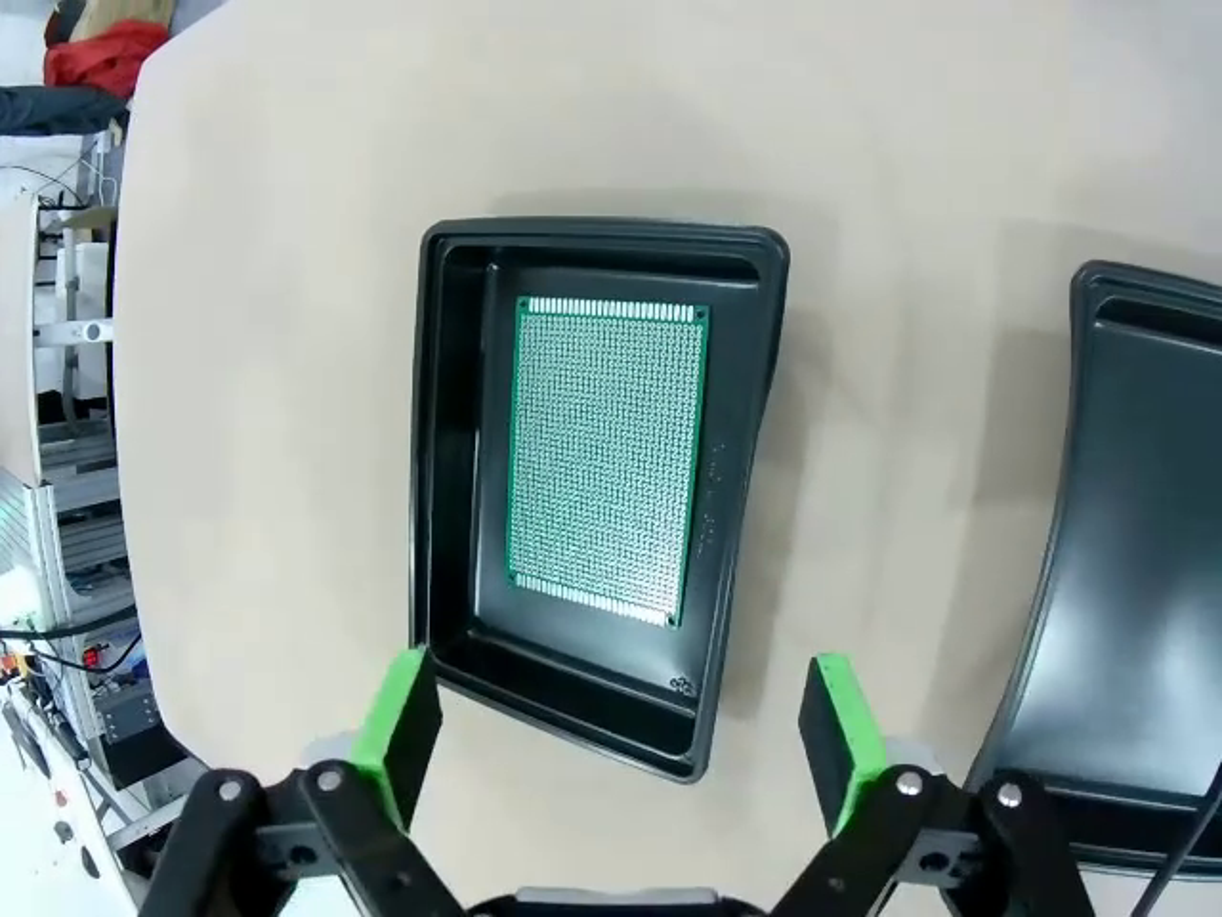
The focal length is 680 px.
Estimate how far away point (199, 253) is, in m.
0.37
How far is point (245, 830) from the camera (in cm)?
8.4
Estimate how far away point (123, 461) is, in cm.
45.9
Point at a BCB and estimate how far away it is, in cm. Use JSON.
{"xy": [604, 461], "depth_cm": 25.9}
